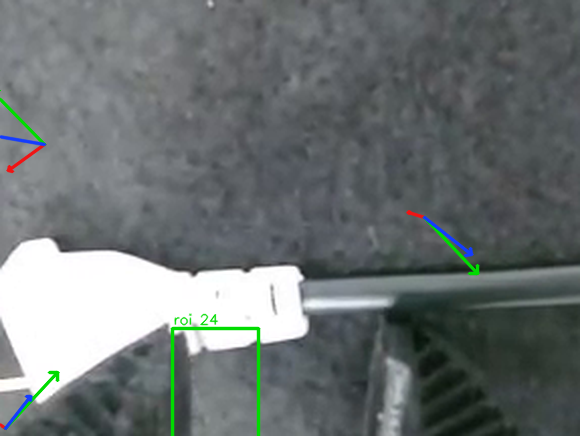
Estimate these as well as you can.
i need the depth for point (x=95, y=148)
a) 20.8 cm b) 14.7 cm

b

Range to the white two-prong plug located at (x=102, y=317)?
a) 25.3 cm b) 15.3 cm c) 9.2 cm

b

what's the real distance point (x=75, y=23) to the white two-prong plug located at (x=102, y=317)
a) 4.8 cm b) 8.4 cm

a

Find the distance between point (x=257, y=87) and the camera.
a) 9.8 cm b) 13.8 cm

b

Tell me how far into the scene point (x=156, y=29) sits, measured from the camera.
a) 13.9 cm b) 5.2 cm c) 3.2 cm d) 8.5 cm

a

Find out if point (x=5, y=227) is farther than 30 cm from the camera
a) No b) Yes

a

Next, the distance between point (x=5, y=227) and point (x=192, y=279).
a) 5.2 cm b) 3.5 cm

b

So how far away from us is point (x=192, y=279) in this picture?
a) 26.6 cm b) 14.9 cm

b

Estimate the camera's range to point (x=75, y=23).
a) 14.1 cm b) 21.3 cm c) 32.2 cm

a

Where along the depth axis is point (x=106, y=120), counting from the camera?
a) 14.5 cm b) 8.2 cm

a

